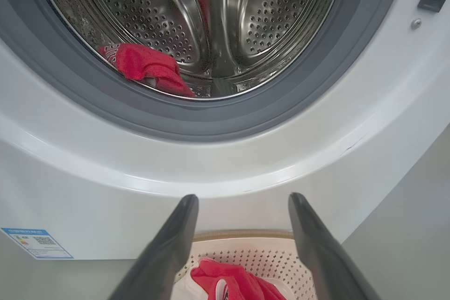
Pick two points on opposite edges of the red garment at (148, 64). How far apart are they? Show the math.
Actual span ≈ 3.6 cm
Edge pixels: (144, 78), (154, 50)
Span in pixels = √((154 - 144)² + (78 - 50)²) = 30 px
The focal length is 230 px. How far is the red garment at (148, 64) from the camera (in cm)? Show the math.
Depth = focal length · actual span / span in pixels = 230 · 3.6 / 30 = 27.6 cm
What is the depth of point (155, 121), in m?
0.235
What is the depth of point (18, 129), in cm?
21.5
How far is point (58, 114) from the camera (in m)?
0.214
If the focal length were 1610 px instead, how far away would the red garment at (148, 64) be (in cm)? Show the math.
Depth = focal length · actual span / span in pixels = 1610 · 3.6 / 30 = 193.2 cm
